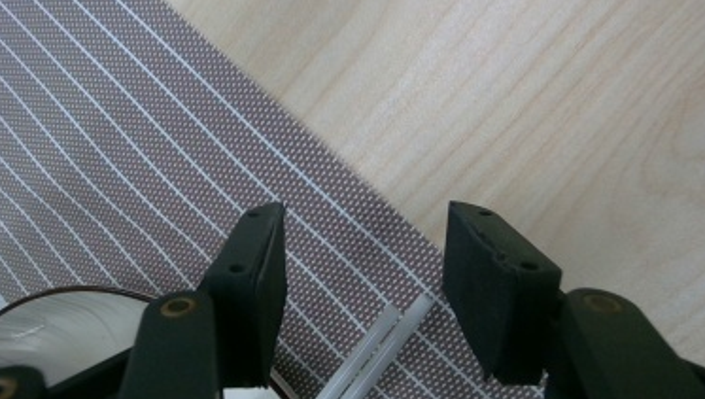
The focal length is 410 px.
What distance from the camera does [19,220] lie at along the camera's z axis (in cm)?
18.0

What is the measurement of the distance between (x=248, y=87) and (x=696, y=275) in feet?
0.518

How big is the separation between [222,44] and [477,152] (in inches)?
4.07

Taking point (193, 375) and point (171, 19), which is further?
point (171, 19)

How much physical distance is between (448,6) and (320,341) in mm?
124

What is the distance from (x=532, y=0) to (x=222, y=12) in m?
0.110

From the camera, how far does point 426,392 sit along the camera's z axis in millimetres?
141

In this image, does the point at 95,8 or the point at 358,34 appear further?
the point at 95,8

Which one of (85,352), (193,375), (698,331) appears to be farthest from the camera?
(85,352)

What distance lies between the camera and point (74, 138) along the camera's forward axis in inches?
6.76

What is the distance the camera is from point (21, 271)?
180mm

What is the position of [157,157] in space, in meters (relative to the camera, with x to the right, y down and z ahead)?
(-0.079, -0.017, 0.162)

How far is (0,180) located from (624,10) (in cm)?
25.5

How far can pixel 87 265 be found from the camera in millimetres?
171

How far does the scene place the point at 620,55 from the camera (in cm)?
12.8

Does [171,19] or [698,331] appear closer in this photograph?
[698,331]

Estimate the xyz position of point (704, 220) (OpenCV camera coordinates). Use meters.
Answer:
(0.103, 0.006, 0.124)

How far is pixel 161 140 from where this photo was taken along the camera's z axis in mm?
162

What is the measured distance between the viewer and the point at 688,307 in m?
0.125

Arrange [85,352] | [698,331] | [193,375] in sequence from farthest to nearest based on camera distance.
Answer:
[85,352], [698,331], [193,375]

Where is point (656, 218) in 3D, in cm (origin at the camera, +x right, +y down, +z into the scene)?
(9.2, 0.6, 12.6)

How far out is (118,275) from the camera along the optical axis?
16.8cm

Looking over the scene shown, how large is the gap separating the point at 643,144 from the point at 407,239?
0.252 ft
